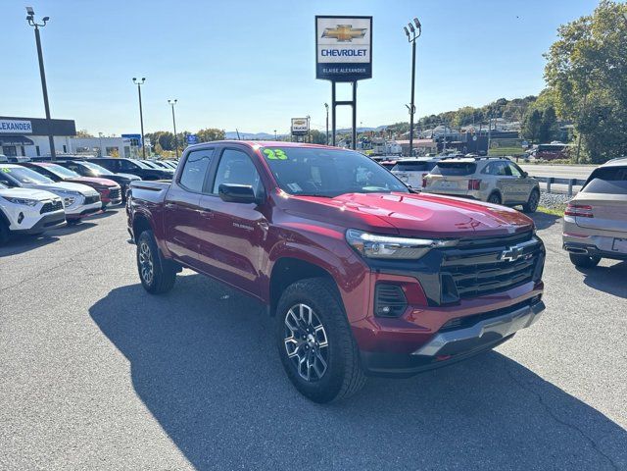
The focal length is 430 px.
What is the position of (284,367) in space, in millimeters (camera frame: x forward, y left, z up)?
(3480, 236, -1075)

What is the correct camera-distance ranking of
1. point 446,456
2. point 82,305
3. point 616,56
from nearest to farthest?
point 446,456 → point 82,305 → point 616,56

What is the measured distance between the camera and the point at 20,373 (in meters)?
3.67

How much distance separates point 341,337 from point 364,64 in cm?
2213

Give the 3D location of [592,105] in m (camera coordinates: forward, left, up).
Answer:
(45.78, -29.90, 13.93)

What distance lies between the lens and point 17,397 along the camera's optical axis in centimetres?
328

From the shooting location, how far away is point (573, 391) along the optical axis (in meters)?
3.37

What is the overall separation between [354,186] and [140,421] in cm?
266

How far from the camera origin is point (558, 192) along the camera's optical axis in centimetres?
1691

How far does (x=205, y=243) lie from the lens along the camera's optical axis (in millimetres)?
4570

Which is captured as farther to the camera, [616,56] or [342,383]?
[616,56]

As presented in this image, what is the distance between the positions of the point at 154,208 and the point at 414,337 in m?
4.10

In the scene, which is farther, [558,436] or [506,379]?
[506,379]

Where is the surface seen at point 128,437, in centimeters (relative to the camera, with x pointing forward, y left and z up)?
(281, 122, -133)

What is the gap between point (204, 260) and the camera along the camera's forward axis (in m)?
4.63

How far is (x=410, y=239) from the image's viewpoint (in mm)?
2766

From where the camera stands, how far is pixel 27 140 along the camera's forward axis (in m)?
47.5

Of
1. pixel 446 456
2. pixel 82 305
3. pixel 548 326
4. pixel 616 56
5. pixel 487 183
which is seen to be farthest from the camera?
pixel 616 56

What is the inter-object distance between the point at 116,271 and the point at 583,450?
22.2 feet

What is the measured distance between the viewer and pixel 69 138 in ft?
195

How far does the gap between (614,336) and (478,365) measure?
5.54 feet

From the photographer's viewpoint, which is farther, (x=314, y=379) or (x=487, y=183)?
(x=487, y=183)

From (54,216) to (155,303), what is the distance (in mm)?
6004
